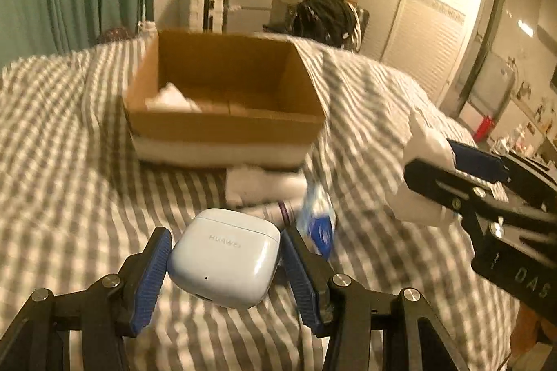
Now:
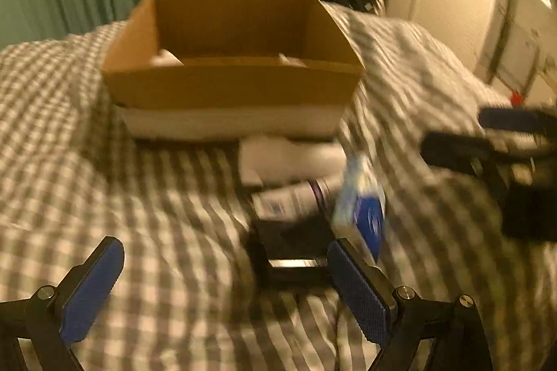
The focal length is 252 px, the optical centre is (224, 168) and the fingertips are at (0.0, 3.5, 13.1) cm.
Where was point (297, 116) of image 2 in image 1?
[272, 151]
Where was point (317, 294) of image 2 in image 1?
[283, 285]
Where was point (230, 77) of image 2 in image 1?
[224, 123]
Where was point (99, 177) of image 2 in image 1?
[113, 191]
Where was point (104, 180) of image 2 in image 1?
[117, 194]
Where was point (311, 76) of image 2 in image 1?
[284, 124]
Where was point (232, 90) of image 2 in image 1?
[225, 132]
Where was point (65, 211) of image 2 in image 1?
[92, 220]
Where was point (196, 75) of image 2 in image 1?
[198, 119]
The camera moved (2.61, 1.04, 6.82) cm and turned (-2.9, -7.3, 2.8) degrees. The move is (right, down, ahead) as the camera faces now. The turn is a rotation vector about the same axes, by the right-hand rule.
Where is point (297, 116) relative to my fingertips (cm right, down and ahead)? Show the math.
In image 1: (272, 151)
Lens distortion: too large to triangulate
Depth by eye: about 21.8 cm
Right of the camera: about 6.6 cm
Down from the camera: about -4.7 cm
Offset = (right, down, depth) - fingertips = (6.6, -4.7, 21.8) - (0.0, 3.5, 13.1) = (6.6, -8.2, 8.7) cm
Would closing now pinch that exact spot? no
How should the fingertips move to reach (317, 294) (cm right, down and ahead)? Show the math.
In image 1: (283, 285)
Lens distortion: too large to triangulate
Depth by eye: about 15.8 cm
Right of the camera: about 6.8 cm
Down from the camera: about 9.2 cm
Offset = (right, down, depth) - fingertips = (6.8, 9.2, 15.8) - (0.0, 3.5, 13.1) = (6.8, 5.7, 2.7) cm
Would closing now pinch that exact spot? no
